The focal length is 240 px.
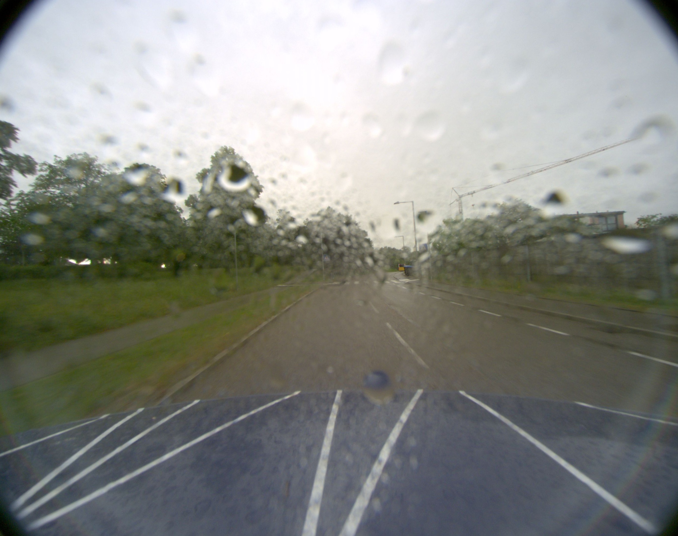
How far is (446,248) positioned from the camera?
2991 cm

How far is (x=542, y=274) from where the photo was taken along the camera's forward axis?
11333 mm

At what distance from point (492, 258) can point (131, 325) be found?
708 inches

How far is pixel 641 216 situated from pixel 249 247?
94734mm

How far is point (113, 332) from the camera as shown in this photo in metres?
6.81

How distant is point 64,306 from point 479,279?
20.3m

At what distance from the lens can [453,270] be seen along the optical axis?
20.1 metres

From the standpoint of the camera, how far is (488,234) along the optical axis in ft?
52.9

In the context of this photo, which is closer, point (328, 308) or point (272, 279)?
point (328, 308)

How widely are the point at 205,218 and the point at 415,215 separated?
73.6 feet

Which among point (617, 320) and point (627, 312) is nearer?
point (617, 320)

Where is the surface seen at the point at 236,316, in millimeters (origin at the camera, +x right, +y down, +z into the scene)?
(-3551, 1559, 8143)

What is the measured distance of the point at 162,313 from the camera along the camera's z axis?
914cm

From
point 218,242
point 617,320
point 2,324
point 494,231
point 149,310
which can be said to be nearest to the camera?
point 2,324

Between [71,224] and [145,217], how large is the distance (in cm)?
415

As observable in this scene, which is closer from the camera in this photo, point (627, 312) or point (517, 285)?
point (627, 312)

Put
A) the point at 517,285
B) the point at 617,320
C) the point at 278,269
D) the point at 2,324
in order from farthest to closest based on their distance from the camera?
the point at 278,269 → the point at 517,285 → the point at 617,320 → the point at 2,324

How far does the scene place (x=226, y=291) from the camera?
1490 cm

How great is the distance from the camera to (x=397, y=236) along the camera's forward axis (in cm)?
5405

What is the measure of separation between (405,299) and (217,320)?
28.4 feet

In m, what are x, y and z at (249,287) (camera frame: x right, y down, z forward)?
(-6.89, 1.25, 18.10)

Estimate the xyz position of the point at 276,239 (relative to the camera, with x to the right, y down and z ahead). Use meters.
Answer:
(-13.87, -6.87, 52.07)

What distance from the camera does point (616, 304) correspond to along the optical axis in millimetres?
7601
